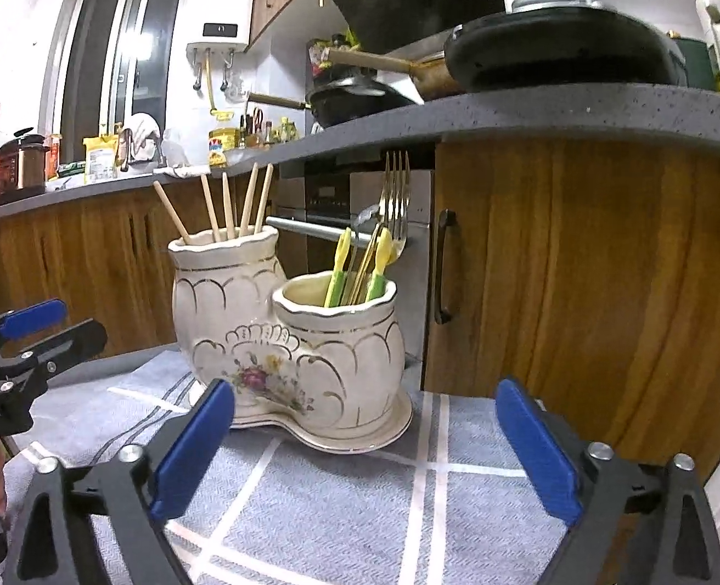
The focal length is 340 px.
Pixel column 489, row 121 appears at a camera distance of 0.30 meters.
The cream ceramic double utensil holder @ column 277, row 336 lies at roughly 0.20 meters from the camera.
Measured from the camera, the grey checked cloth @ column 344, row 511 is 0.18 meters away.
Comparing pixel column 391, row 123 and pixel column 291, row 27, the more distant object is pixel column 291, row 27.
